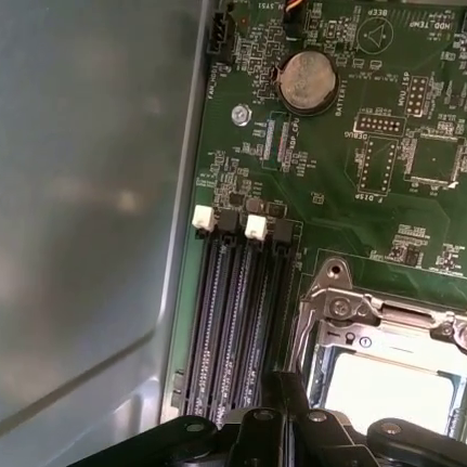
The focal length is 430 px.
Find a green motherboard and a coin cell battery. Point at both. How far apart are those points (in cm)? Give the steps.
Green motherboard: at (422, 223), depth ≈ 15.2 cm
Coin cell battery: at (308, 79), depth ≈ 15.1 cm
Difference in the image plane ≈ 6.5 cm
Depth difference = 15.2 - 15.1 = 0.1 cm
Straight-line distance = sqrt(difference in the image plane^2 + depth difference^2) = sqrt(6.5^2 + 0.1^2) = 6.5 cm
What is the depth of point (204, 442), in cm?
10.5
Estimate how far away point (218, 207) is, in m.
0.172
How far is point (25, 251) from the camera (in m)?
0.099
